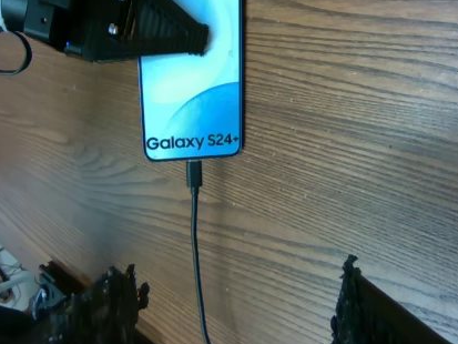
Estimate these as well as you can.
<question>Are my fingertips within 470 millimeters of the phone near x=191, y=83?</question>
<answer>yes</answer>
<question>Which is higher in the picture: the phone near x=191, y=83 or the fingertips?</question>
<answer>the phone near x=191, y=83</answer>
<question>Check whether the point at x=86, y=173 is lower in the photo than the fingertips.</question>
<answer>no</answer>
